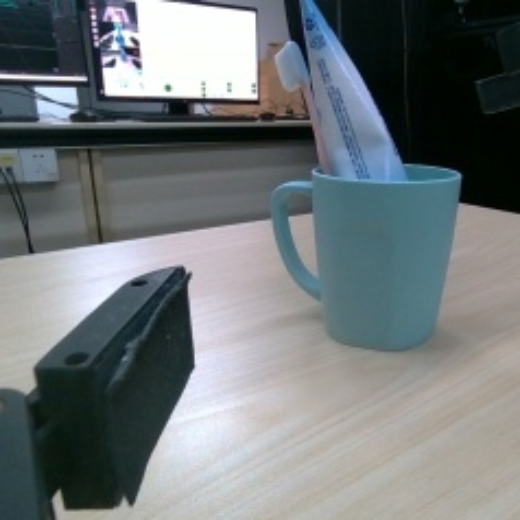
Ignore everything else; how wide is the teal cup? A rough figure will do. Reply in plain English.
The real width of the teal cup is roughly 106 mm.
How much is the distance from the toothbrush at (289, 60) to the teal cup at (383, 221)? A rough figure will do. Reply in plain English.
Taking depth into account, the toothbrush at (289, 60) and the teal cup at (383, 221) are 112 mm apart.
